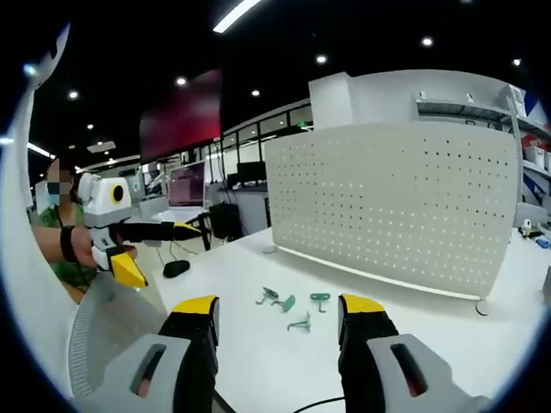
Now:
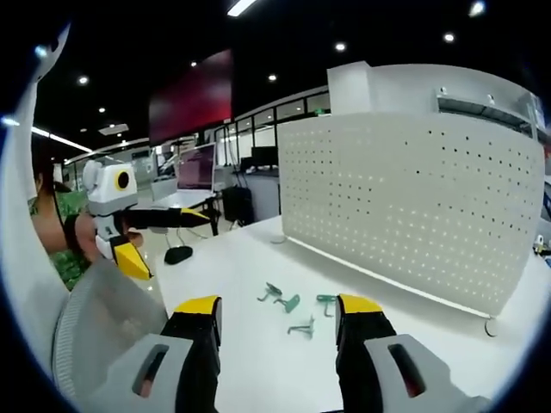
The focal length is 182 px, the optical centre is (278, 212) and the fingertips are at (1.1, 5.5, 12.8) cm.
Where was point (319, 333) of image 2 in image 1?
[316, 327]
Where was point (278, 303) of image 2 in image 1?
[275, 304]
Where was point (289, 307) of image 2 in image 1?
[286, 307]
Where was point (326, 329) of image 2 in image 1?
[322, 323]
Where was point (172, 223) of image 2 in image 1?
[166, 236]
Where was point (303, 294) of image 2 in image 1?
[298, 294]
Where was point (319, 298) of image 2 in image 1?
[313, 297]
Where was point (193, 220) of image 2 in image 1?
[186, 233]
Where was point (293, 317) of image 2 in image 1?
[290, 316]
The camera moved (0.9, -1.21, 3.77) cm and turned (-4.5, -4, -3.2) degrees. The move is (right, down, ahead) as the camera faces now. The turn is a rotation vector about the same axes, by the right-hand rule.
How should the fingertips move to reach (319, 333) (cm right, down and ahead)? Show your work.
In image 1: (316, 327)
Lens distortion: too large to triangulate
Depth by eye ≈ 25.3 cm
Right of the camera ≈ 6.9 cm
Down from the camera ≈ 20.5 cm
From the fingertips = (right, down, depth) − fingertips = (6.9, 20.5, 25.3) − (1.1, 5.5, 12.8) = (5.8, 15.0, 12.5) cm
Is that point where the fingertips would close? no
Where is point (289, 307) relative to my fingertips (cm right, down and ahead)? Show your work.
In image 1: (286, 307)
Lens distortion: small
With the camera's turn undone = (286, 307) rotated by (4.5, 4, 3.2) degrees = (293, 290)
Parallax in y = 290 − 307 = -17 px
Pixels from centre = 290 − 212 = 78 px
Depth = (focal length × move down − pixels from centre × move ahead) ÷ parallax = (182 × (-1.21) − 78 × 3.77) ÷ (-17) = (-220.22 − 294.06) ÷ (-17) = -514.28 ÷ (-17) = 30.3 cm
Right of the camera ≈ 2.0 cm
Down from the camera ≈ 17.5 cm
From the fingertips = (right, down, depth) − fingertips = (2.0, 17.5, 30.3) − (1.1, 5.5, 12.8) = (0.9, 12.0, 17.5) cm
Is that point where the fingertips would close? no
